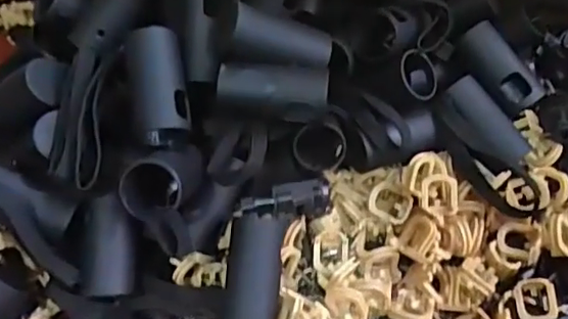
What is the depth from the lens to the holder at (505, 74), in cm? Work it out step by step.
Edge pixels: (467, 31), (529, 106)
Actual span across the line of sight ≈ 6.2 cm
Span in the image = √((529 - 467)² + (106 - 31)²) = 97 px
Focal length ≈ 570 px
Distance from the camera = focal length × actual span / span in the image = 570 × 6.2 / 97 = 36.4 cm
